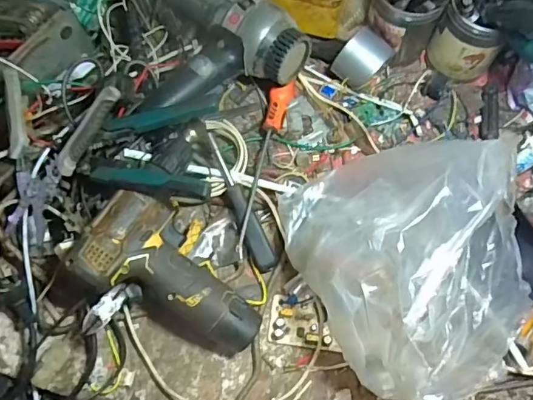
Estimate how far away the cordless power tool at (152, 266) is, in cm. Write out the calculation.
Opposite edges: (68, 252), (259, 327)
True size across the line of sight ≈ 20.5 cm
Size in pixels = √((259 - 68)² + (327 - 252)²) = 205 px
Focal length ≈ 490 px
Depth = focal length · true size / size in pixels = 490 · 20.5 / 205 = 49.0 cm
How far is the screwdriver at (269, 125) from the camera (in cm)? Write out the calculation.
Opposite edges: (294, 79), (237, 248)
True size across the line of sight ≈ 20.3 cm
Size in pixels = √((294 - 237)² + (248 - 79)²) = 178 px
Depth = focal length · true size / size in pixels = 490 · 20.3 / 178 = 55.9 cm
